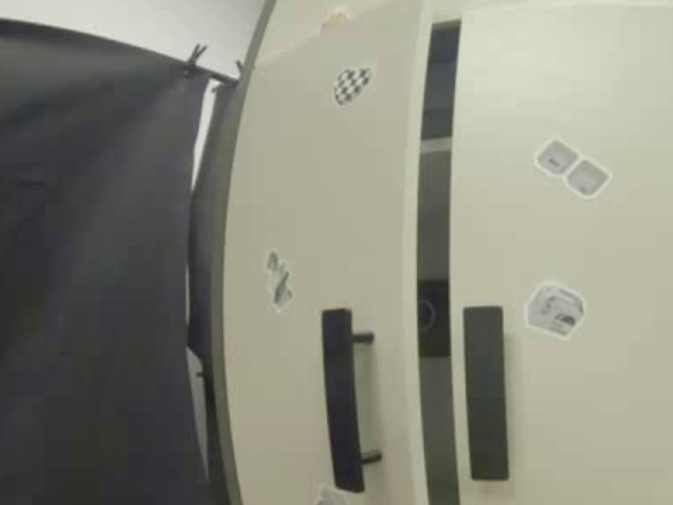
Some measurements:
Find the distance between the surface at [623, 434] and the camera. Use cm. A rough figure will do.

33 cm

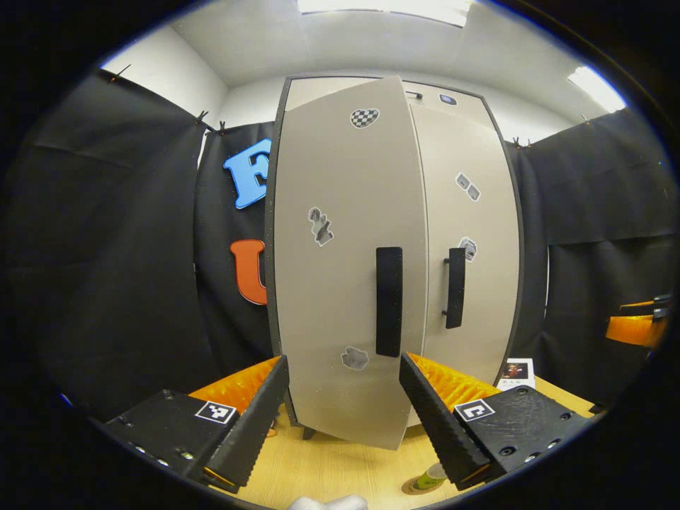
Find the distance between the surface at [203, 233] and the camera. Use cm. A rough figure will do.

84 cm

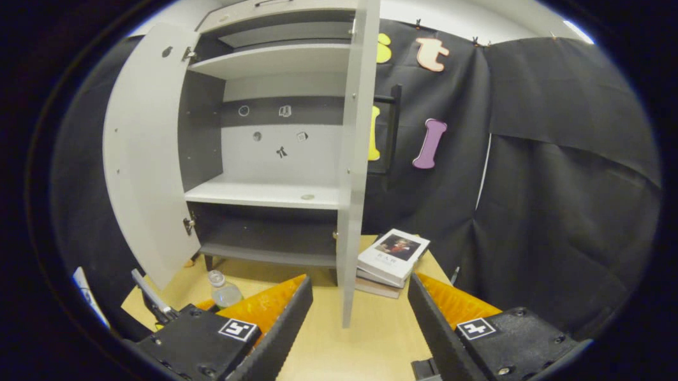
Find the distance between the surface at [236, 169] and the camera. Use cm. A rough figure will do.

68 cm

